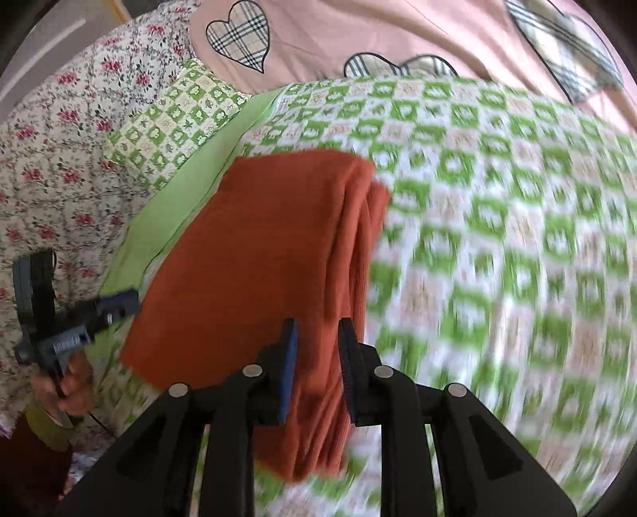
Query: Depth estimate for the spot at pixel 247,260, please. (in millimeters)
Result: 204 millimeters.
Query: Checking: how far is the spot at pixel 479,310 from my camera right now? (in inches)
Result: 6.1 inches.
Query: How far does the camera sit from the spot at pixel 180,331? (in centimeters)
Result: 19.1 centimeters.
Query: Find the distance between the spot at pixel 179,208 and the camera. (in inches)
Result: 15.8 inches.
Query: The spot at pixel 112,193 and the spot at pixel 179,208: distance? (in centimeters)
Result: 26.2 centimeters.
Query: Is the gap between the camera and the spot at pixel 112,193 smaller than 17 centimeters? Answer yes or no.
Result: No.
